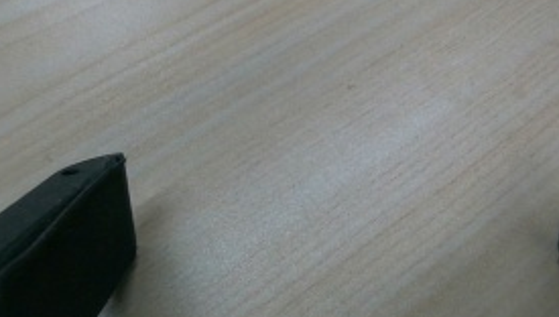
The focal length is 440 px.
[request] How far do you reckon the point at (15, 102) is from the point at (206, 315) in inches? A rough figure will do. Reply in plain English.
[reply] Close to 3 inches.
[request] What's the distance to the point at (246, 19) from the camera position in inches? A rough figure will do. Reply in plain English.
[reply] Somewhere near 5 inches.
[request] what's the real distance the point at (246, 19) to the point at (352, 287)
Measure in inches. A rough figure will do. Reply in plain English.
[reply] Best guess: 3 inches.
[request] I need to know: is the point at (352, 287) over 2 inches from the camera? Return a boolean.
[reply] true
